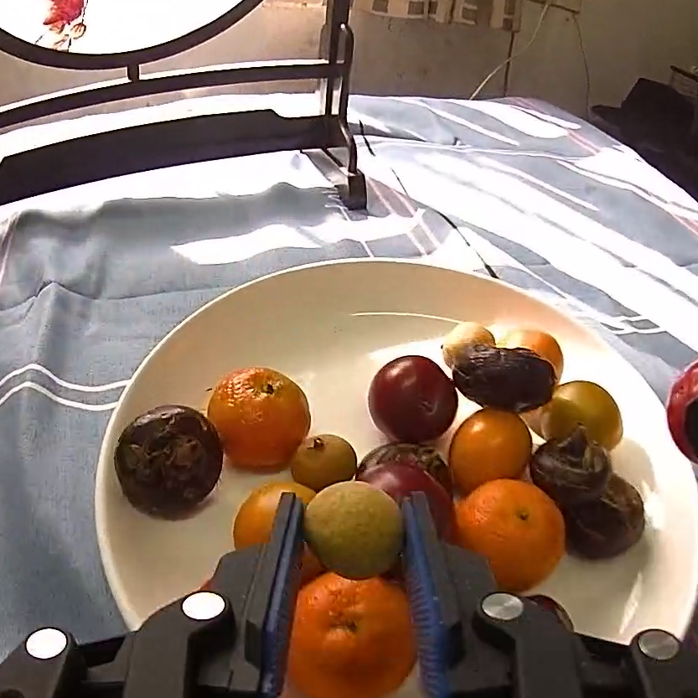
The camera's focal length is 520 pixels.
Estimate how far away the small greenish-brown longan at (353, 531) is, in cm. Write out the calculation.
Real size ~ 2.3 cm
Edges: (351, 480), (356, 579)
Size in the image = sqrt((356 - 351)**2 + (579 - 480)**2) = 99 px
Distance = focal length * real size / size in the image = 520 * 2.3 / 99 = 12.1 cm
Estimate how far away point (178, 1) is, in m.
0.302
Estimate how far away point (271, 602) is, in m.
0.083
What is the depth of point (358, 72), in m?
1.006
